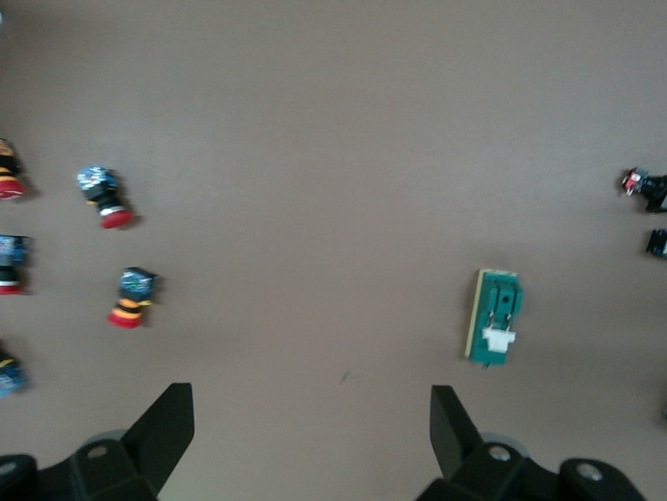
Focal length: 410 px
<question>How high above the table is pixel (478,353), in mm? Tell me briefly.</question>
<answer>It's 30 millimeters up.</answer>
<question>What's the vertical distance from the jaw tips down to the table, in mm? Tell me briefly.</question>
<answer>I'd estimate 385 millimeters.</answer>
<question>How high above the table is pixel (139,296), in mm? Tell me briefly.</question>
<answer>It's 27 millimeters up.</answer>
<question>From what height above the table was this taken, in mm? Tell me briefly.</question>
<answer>It's 544 millimeters up.</answer>
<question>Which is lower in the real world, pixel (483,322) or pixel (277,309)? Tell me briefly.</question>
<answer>It's pixel (277,309).</answer>
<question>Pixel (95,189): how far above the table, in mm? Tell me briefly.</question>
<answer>Its height is 27 millimeters.</answer>
